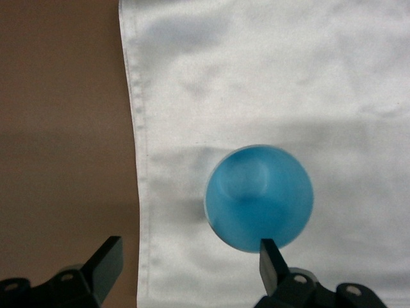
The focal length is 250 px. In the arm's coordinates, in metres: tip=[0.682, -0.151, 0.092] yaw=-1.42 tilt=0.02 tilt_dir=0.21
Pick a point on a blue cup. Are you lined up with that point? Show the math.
Blue cup: at (259, 197)
Going straight down, the gripper lands at: (197, 212)
Error right in the picture ≈ 0.062 m
Error up in the picture ≈ 0.014 m
Picture right, in the arm's axes = (cos(yaw), sin(yaw)) = (cos(-1.42), sin(-1.42)) = (0.150, -0.989)
Picture up, in the arm's axes = (-sin(yaw), cos(yaw)) = (0.989, 0.150)
Move = error right × picture right + error up × picture up = 0.062 × (0.150, -0.989) + 0.014 × (0.989, 0.150) = (0.023, -0.059) m
Goal = tip + move = (0.682, -0.151) + (0.023, -0.059) = (0.705, -0.210) m
Distance to move = √(0.023² + (-0.059)²) = 0.063 m
Lined up (within 0.02 m)? 0.063 ≥ 0.02, so no
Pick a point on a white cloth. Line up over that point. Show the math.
White cloth: at (269, 71)
Going straight down, the gripper lands at: (197, 212)
Error right in the picture ≈ 0.074 m
Error up in the picture ≈ 0.139 m
Picture right, in the arm's axes = (cos(yaw), sin(yaw)) = (cos(-1.42), sin(-1.42)) = (0.150, -0.989)
Picture up, in the arm's axes = (-sin(yaw), cos(yaw)) = (0.989, 0.150)
Move = error right × picture right + error up × picture up = 0.074 × (0.150, -0.989) + 0.139 × (0.989, 0.150) = (0.149, -0.052) m
Goal = tip + move = (0.682, -0.151) + (0.149, -0.052) = (0.831, -0.203) m
Distance to move = √(0.149² + (-0.052)²) = 0.158 m
Lined up to begin with (within 0.02 m)? 0.158 ≥ 0.02, so no
